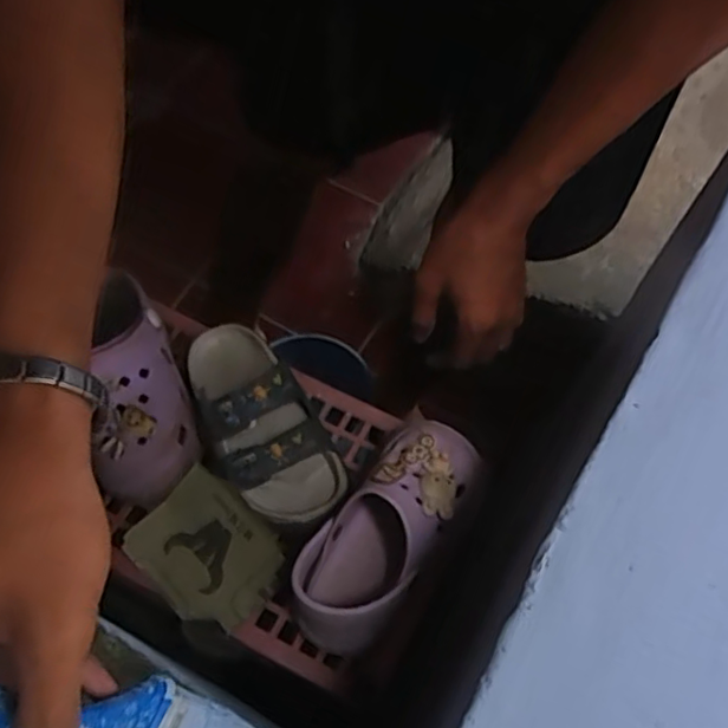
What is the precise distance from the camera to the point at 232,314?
937 mm

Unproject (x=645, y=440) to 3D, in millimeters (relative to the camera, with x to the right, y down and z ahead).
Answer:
(149, 43, 367)

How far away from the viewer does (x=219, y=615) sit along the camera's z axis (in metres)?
0.507

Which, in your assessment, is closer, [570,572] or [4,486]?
[4,486]

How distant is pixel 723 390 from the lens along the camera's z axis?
38.4 cm

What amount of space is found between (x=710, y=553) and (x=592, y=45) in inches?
11.41

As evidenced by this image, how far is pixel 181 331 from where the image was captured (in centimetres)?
63.5

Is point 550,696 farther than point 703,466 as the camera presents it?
No

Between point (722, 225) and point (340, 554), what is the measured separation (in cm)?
33.4

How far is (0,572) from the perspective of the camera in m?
0.200

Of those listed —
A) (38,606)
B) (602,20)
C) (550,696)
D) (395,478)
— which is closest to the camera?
(38,606)

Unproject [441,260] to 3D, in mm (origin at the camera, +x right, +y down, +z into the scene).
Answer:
(59, -71, 537)

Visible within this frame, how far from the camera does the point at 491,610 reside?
0.880 m

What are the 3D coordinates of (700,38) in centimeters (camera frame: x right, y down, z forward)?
(17.3, -16.2, 38.4)

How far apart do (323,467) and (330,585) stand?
0.095 meters

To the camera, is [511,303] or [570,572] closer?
[570,572]

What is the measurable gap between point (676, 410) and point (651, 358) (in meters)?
0.033

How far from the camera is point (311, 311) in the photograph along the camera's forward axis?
1.227m

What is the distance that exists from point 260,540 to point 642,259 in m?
0.791

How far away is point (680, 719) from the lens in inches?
11.47

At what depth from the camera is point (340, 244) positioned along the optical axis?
1326 mm

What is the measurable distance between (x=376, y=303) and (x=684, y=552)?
0.958m

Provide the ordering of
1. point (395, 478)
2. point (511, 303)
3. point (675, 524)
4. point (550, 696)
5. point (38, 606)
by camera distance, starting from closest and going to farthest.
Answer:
point (38, 606)
point (550, 696)
point (675, 524)
point (395, 478)
point (511, 303)
